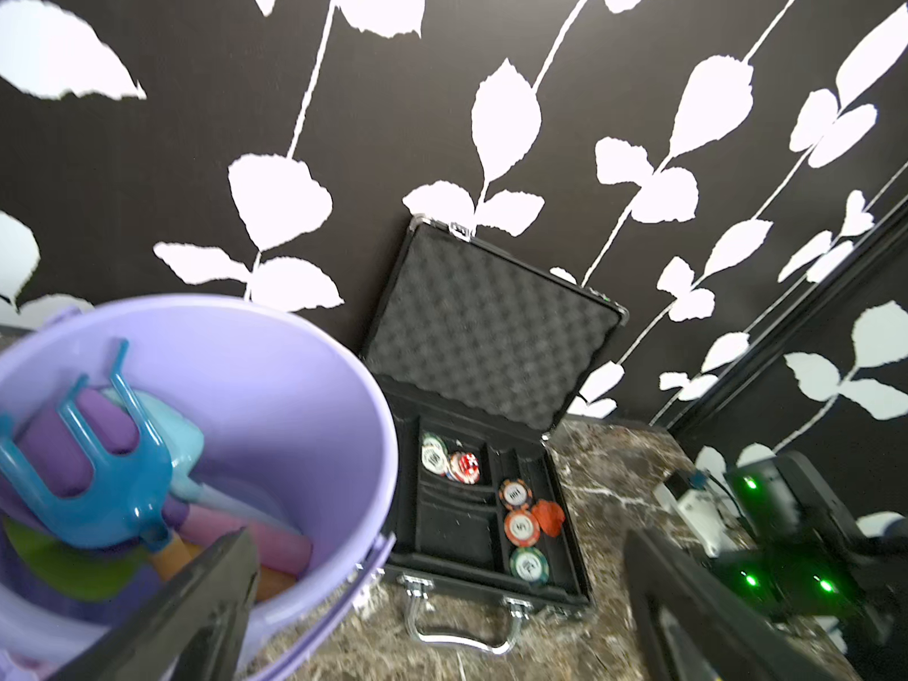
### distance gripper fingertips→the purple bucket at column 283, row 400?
About 252 mm.

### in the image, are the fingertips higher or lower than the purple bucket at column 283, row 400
Lower.

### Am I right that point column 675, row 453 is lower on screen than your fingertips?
No.

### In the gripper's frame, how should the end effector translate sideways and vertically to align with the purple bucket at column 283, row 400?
127 mm left, 102 mm down.

